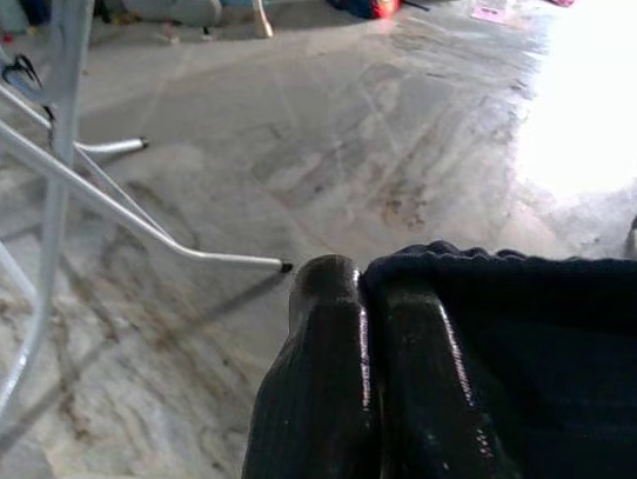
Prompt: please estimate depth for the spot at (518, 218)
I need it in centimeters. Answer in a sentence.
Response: The spot at (518, 218) appears at a camera distance of 119.1 centimeters.

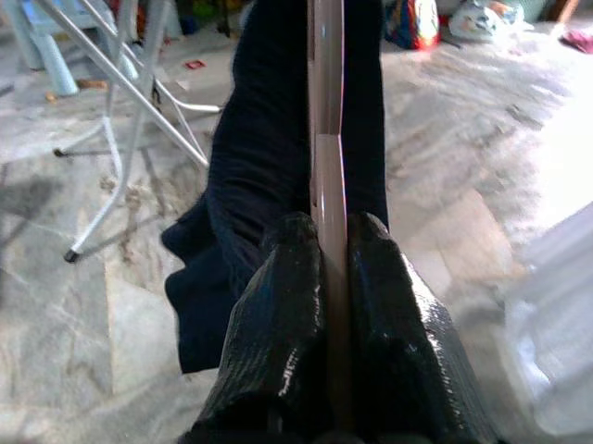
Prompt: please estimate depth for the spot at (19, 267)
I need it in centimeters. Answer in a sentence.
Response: The spot at (19, 267) appears at a camera distance of 102.0 centimeters.

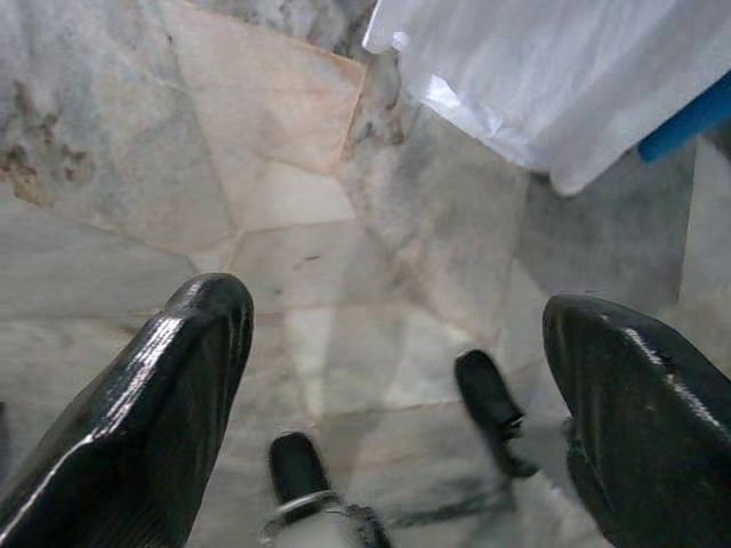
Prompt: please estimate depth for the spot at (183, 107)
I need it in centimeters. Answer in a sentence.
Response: The spot at (183, 107) appears at a camera distance of 72.0 centimeters.

